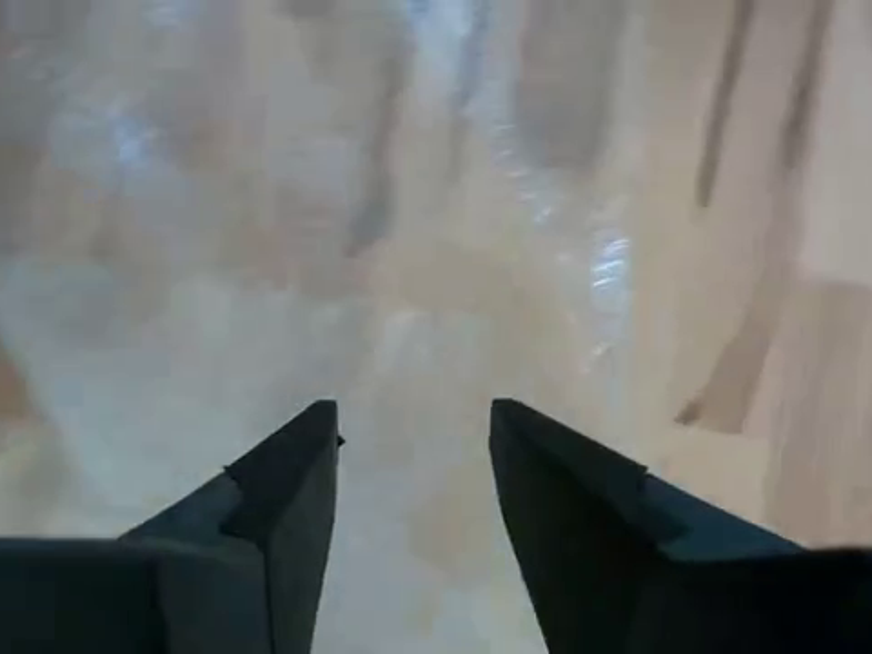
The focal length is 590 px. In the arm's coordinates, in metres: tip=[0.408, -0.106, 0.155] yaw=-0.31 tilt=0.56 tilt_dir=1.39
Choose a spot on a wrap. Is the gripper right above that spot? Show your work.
Wrap: at (362, 237)
Going straight down, the gripper lands at: (403, 448)
Gap right in the image ≈ -0.016 m
Gap up in the image ≈ 0.095 m
Image right, in the arm's axes = (cos(yaw), sin(yaw)) = (cos(-0.31), sin(-0.31)) = (0.952, -0.305)
Image up, in the arm's axes = (-sin(yaw), cos(yaw)) = (0.305, 0.952)
Move = gap right × image right + gap up × image up = -0.016 × (0.952, -0.305) + 0.095 × (0.305, 0.952) = (0.014, 0.095) m
New position = tip + move = (0.408, -0.106) + (0.014, 0.095) = (0.422, -0.011) m
Length of the move = √(0.014² + 0.095²) = 0.096 m
Lined up (within 0.02 m)? 0.096 ≥ 0.02, so no
